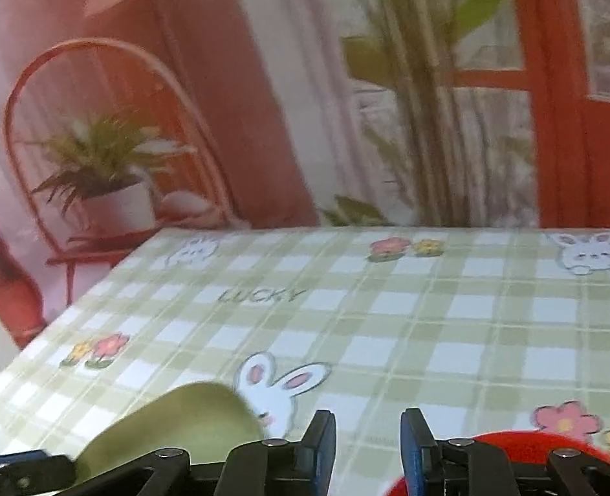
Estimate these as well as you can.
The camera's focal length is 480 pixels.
the spot at <151, 15> z distance from camera: 54.0 cm
distance camera to the spot at <174, 405>: 27.0 cm
distance the spot at <151, 15> to the spot at <442, 234>: 44.4 cm
point-to-point distance the spot at <177, 286>–the spot at <195, 186>: 20.0 cm
the spot at <28, 67>/the spot at <442, 234> closer to camera: the spot at <442, 234>
the spot at <177, 286> compared to the spot at <195, 186>, nearer: the spot at <177, 286>
point-to-point distance the spot at <174, 405>–the spot at <166, 137>: 46.9 cm
camera-to-spot at <166, 137> distance: 65.1 cm
